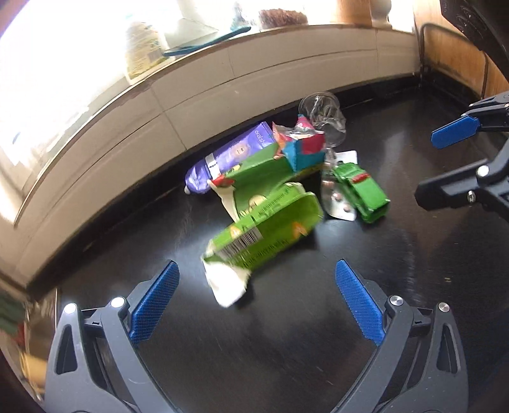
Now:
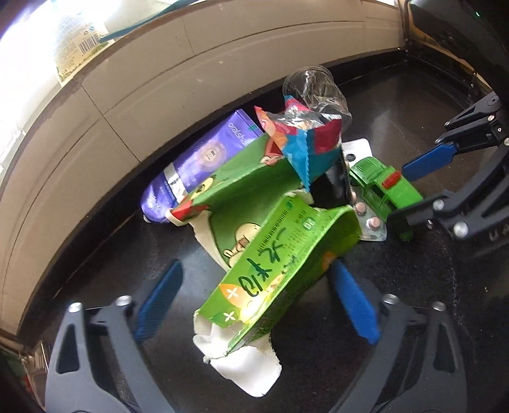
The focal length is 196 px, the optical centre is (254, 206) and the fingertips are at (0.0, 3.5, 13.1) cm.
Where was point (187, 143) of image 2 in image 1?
[224, 141]
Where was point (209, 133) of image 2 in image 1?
[241, 136]
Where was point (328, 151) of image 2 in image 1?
[313, 154]
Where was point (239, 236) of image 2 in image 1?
[251, 202]
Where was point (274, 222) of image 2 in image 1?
[273, 198]
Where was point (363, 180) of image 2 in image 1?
[340, 177]
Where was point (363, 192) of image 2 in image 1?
[341, 185]
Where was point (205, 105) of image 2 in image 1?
[240, 115]
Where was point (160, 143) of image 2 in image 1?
[204, 137]
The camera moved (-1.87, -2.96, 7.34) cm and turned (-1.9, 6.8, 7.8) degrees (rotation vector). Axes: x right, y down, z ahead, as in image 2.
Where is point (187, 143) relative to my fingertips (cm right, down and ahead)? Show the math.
In image 1: (224, 141)
Lens distortion: small
With the camera's turn undone = (224, 141) rotated by (1.9, -6.8, -7.8) degrees = (190, 138)
Parallax in y = 138 - 143 = -5 px, too small to triangulate
Depth ≈ 19.9 cm
Right of the camera ≈ -7.4 cm
Down from the camera ≈ -6.9 cm
Offset = (right, down, depth) - fingertips = (-7.4, -6.9, 19.9) - (0.0, 3.5, 13.1) = (-7.4, -10.4, 6.8) cm
Between the fingers? no
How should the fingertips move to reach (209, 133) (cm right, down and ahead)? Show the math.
In image 1: (241, 136)
Lens distortion: small
With the camera's turn undone = (241, 136) rotated by (1.9, -6.8, -7.8) degrees = (207, 131)
Parallax in x = 207 - 209 = -2 px, too small to triangulate
Depth ≈ 17.7 cm
Right of the camera ≈ -4.4 cm
Down from the camera ≈ -7.1 cm
Offset = (right, down, depth) - fingertips = (-4.4, -7.1, 17.7) - (0.0, 3.5, 13.1) = (-4.4, -10.6, 4.6) cm
Between the fingers? no
